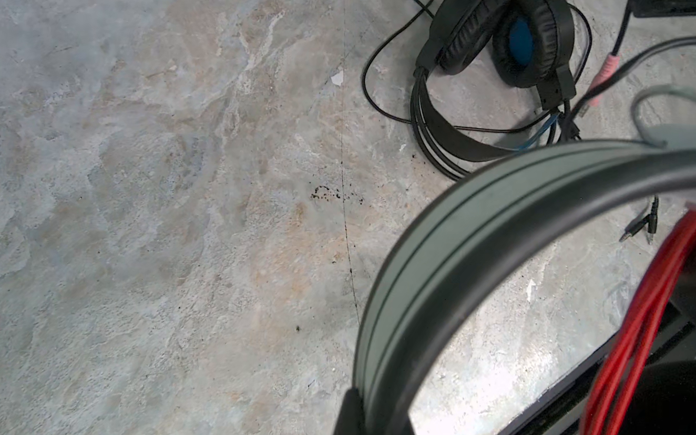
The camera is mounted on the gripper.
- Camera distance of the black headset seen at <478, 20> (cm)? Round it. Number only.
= 36
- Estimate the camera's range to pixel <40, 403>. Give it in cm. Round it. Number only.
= 33
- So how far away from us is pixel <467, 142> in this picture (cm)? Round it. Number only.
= 38
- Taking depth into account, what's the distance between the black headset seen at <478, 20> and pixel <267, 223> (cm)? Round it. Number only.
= 30
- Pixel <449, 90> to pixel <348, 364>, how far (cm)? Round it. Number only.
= 32
